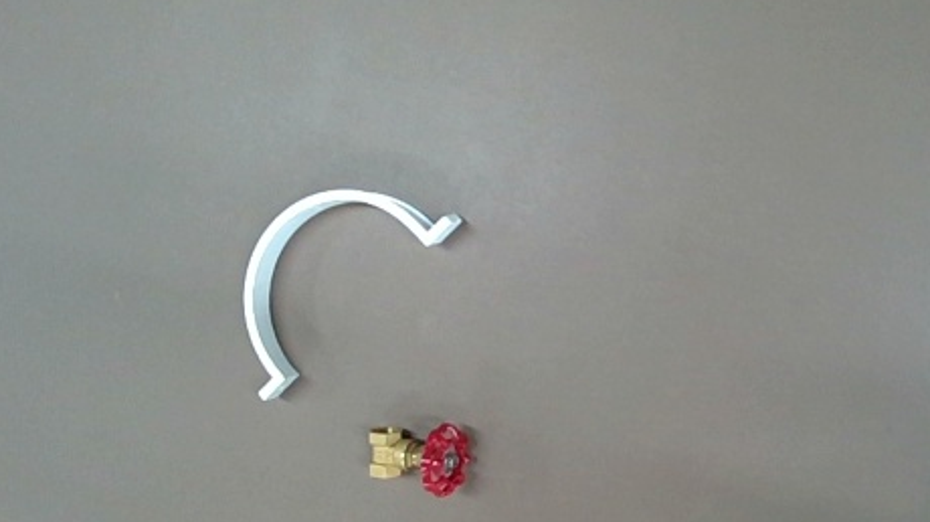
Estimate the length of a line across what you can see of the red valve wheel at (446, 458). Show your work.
Real size ≈ 5.0 cm
Edges: (434, 495), (456, 428)
Size in pixels = √((456 − 434)² + (495 − 428)²) = 71 px
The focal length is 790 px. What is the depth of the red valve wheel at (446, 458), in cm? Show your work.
Depth = focal length × real size / size in pixels = 790 × 5.0 / 71 = 55.6 cm
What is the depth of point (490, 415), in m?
0.582
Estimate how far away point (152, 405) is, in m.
0.626
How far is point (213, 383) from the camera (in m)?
0.616
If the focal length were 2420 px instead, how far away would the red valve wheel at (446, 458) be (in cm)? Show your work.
Depth = focal length × real size / size in pixels = 2420 × 5.0 / 71 = 170.4 cm
